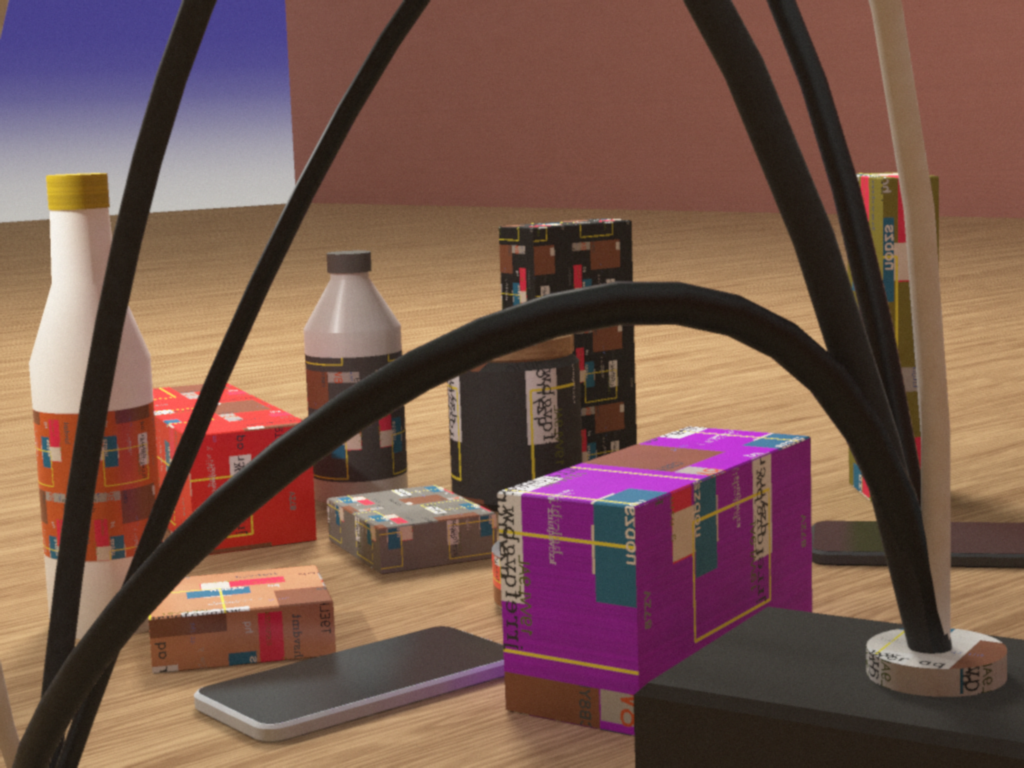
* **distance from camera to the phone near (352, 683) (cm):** 75
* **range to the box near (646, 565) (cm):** 69
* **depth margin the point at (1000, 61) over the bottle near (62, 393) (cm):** 300
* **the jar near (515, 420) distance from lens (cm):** 109
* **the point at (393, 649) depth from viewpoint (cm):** 79
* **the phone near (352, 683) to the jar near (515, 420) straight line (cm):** 36
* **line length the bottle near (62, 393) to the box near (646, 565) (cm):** 32
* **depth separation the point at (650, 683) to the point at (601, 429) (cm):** 90
